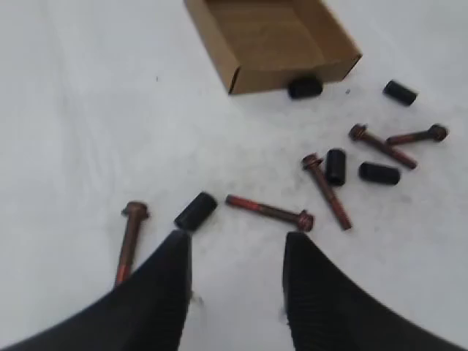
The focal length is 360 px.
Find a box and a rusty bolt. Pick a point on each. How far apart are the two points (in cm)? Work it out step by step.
Box: at (264, 43), depth ≈ 41.5 cm
Rusty bolt: at (437, 131), depth ≈ 39.4 cm
Difference in the image plane ≈ 21.2 cm
Depth difference = 41.5 − 39.4 = 2.1 cm
Straight-line distance = √(difference in the image plane² + depth difference²) = √(21.2² + 2.1²) = 21.3 cm
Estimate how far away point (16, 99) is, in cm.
30.1
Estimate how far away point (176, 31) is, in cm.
39.3
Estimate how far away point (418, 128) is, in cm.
40.3
